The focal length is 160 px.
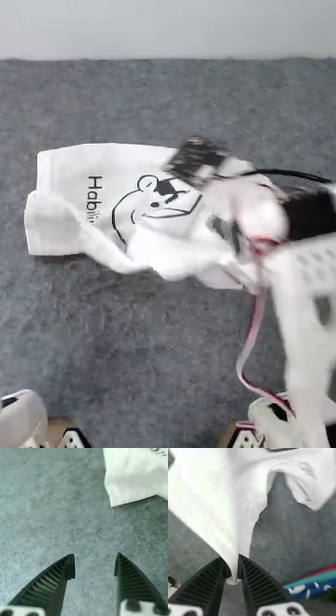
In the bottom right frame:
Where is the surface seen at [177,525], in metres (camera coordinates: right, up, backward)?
(-0.112, 0.010, -0.235)

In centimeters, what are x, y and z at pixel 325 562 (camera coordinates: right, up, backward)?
(13.7, -5.7, -30.7)

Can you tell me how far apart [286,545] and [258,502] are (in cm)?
10.6

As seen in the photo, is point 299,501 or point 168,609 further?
point 299,501

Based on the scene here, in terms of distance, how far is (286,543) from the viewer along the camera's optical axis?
0.281 meters

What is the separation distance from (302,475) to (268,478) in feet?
0.188

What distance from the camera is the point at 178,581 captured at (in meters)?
0.256

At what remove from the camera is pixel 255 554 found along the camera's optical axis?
27.3 centimetres

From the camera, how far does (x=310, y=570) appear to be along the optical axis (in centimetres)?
30.5

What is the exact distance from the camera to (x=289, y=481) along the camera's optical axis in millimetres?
253

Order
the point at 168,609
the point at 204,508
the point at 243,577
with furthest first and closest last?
the point at 204,508 → the point at 243,577 → the point at 168,609

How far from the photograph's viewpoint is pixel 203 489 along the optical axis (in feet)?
0.477

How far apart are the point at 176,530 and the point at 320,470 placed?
0.238 metres

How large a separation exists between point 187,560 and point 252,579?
0.183 meters

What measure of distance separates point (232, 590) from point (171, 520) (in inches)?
6.19

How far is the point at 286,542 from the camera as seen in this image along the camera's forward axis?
0.919ft

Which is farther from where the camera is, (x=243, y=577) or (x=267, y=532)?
(x=267, y=532)

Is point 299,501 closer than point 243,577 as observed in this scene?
No

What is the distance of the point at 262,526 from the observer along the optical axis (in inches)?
10.39

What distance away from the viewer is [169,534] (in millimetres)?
236

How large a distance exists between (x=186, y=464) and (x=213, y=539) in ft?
0.257

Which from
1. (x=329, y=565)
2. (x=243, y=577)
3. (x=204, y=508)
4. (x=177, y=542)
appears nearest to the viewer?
(x=243, y=577)

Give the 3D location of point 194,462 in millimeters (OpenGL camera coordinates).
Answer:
(-55, 66, -150)
